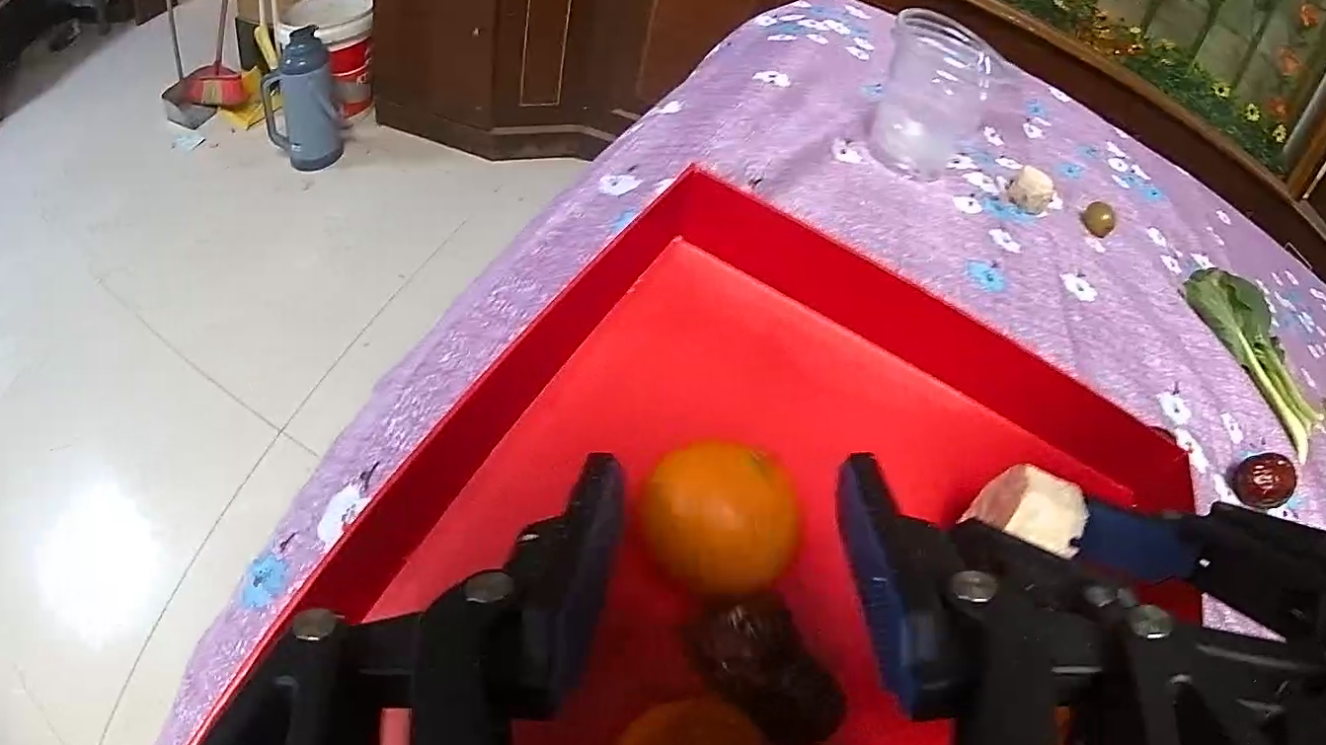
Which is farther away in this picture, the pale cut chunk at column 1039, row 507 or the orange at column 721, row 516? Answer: the pale cut chunk
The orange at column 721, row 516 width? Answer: 3.4 cm
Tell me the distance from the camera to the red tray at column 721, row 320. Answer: 20.9 cm
